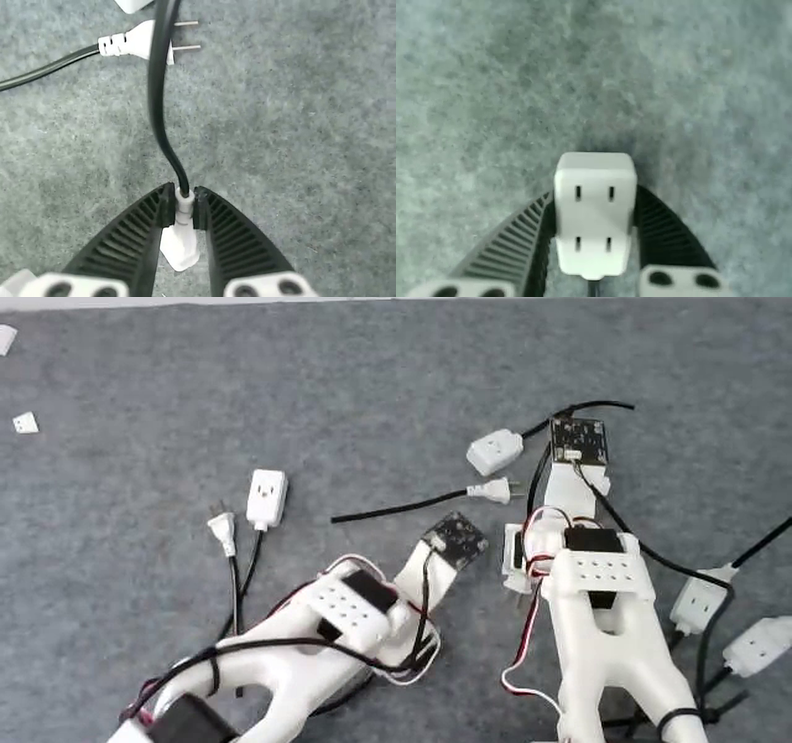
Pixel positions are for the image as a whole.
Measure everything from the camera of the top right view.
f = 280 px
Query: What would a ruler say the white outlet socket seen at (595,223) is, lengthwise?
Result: Measured end to end, the white outlet socket seen at (595,223) is approximately 0.049 m.
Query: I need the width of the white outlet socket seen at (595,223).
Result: The white outlet socket seen at (595,223) is approximately 0.027 m in width.
